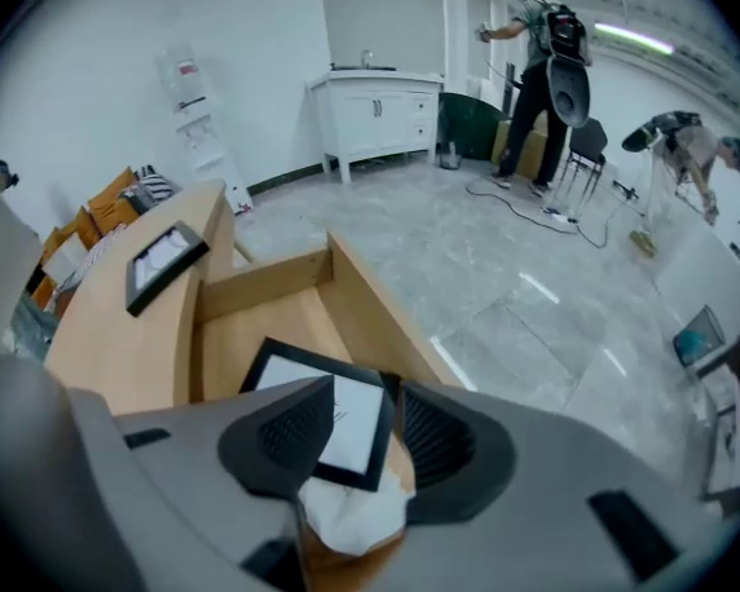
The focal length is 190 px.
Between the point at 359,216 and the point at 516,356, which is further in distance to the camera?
the point at 359,216

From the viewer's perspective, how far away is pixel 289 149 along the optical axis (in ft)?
4.26

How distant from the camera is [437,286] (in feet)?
2.21

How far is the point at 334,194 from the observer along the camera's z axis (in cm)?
122.5

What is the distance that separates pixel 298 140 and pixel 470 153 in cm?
163.7

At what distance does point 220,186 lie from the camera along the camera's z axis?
1.140 ft

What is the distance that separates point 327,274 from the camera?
0.29 meters

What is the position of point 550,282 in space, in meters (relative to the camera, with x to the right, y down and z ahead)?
(0.747, -0.047, 0.640)

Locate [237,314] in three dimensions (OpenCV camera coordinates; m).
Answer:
(-0.190, 0.029, 0.251)

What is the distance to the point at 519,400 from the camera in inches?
16.49

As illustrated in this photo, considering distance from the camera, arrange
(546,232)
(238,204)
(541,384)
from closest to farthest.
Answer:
1. (541,384)
2. (546,232)
3. (238,204)

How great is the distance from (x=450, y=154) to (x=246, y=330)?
197.1 centimetres

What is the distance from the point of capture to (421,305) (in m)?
0.63

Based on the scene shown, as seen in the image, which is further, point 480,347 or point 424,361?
point 480,347

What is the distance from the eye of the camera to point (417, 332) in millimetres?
170

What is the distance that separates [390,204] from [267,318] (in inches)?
40.31

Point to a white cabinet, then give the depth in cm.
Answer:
(373, 116), 106.6 cm

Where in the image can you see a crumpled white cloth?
(349, 520)

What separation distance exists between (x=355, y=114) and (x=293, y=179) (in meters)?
0.78
